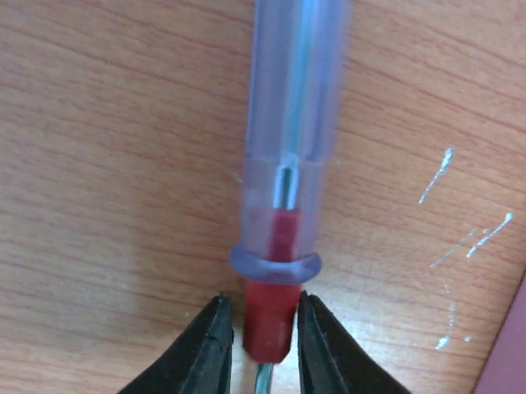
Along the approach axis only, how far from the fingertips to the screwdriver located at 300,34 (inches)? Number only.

0.6

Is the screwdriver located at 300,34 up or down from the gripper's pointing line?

up

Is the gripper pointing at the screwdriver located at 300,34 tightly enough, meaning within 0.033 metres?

No.

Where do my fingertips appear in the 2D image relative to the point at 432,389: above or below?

Above.

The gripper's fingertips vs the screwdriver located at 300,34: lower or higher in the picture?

Lower.

